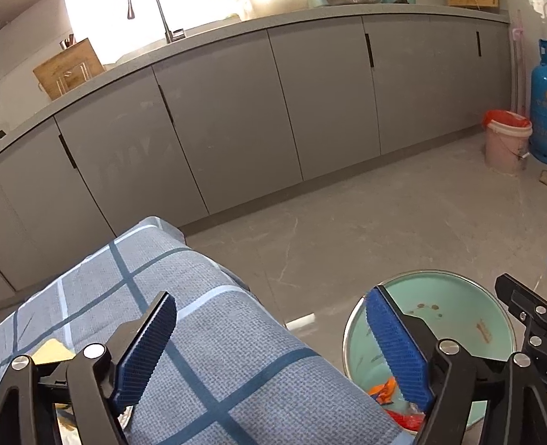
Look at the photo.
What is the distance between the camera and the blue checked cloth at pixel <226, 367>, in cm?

20.1cm

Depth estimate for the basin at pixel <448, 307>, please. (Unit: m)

0.348m

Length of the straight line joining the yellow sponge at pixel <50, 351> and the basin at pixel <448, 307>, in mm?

485mm

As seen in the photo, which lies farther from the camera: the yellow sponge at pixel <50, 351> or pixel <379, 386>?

pixel <379, 386>

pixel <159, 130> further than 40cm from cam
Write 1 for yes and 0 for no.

1

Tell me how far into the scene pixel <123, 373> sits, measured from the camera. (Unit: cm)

6.5cm

